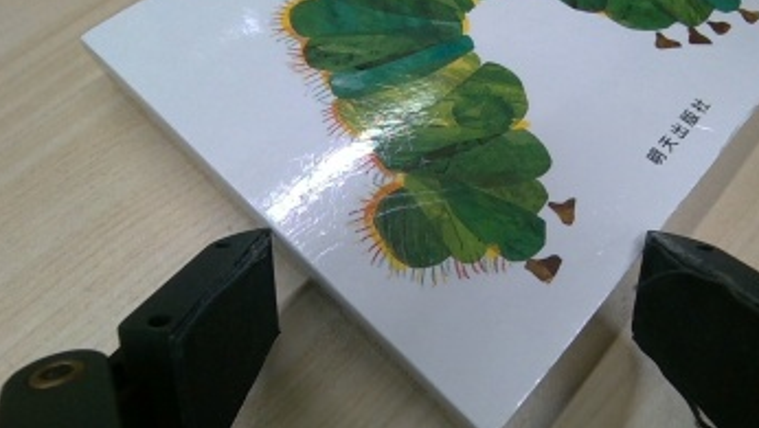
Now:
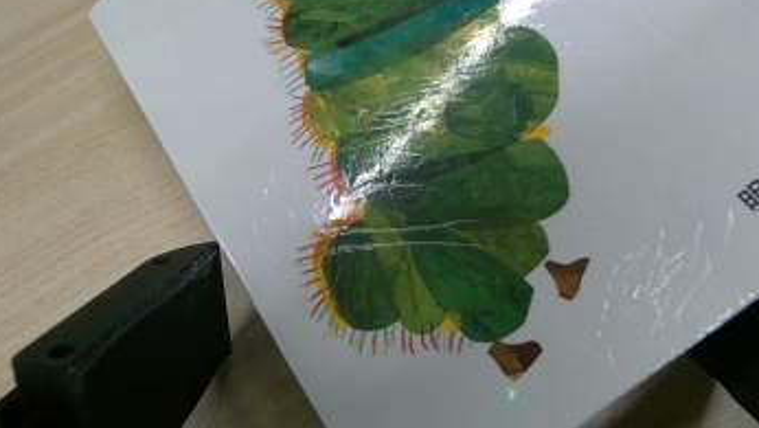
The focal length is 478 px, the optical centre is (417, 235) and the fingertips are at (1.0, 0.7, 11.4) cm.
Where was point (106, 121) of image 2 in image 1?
[118, 122]
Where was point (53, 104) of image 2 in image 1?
[60, 113]
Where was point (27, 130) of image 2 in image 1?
[38, 139]
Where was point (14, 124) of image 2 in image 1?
[23, 134]
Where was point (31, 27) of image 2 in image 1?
[20, 47]
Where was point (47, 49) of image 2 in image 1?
[41, 65]
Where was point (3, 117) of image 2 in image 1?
[10, 129]
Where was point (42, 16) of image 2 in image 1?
[30, 36]
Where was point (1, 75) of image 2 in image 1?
out of view
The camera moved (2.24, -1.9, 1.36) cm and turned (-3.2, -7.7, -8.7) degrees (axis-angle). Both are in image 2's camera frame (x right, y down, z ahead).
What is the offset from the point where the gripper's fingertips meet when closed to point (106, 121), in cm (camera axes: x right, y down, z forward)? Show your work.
In image 1: (118, 122)
Lens distortion: small
Corrected for the turn = (118, 122) rotated by (3.2, 7.7, 8.7) degrees = (217, 65)
Disparity in x = 217 − 106 = 111 px
Pixels from centre = 217 − 417 = -200 px
Depth = (focal length × move right − pixels from centre × move ahead) / disparity = (478 × 2.24 − (-200) × 1.36) / 111 = (1070.72 − (-272)) / 111 = 1342.72 / 111 = 12.1 cm
Right of the camera = (x − centre x) × depth / focal length = (106 − 417) × 12.1 / 478 = -7.9 cm
Down from the camera = (y − centre y) × depth / focal length = (121 − 235) × 12.1 / 478 = -2.9 cm
From the fingertips = (right, down, depth) − fingertips = (-7.9, -2.9, 12.1) − (1.0, 0.7, 11.4) = (-8.9, -3.6, 0.7) cm
Between the fingers? no
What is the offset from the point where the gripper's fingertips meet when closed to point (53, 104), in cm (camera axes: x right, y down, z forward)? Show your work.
In image 1: (60, 113)
Lens distortion: small
Corrected for the turn = (60, 113) rotated by (3.2, 7.7, 8.7) degrees = (168, 51)
Disparity in x = 168 − 53 = 115 px
Pixels from centre = 168 − 417 = -249 px
Depth = (focal length × move right − pixels from centre × move ahead) / disparity = (478 × 2.24 − (-249) × 1.36) / 115 = (1070.72 − (-338.64)) / 115 = 1409.36 / 115 = 12.3 cm
Right of the camera = (x − centre x) × depth / focal length = (53 − 417) × 12.3 / 478 = -9.4 cm
Down from the camera = (y − centre y) × depth / focal length = (104 − 235) × 12.3 / 478 = -3.4 cm
From the fingertips = (right, down, depth) − fingertips = (-9.4, -3.4, 12.3) − (1.0, 0.7, 11.4) = (-10.4, -4.1, 0.9) cm
Between the fingers? no
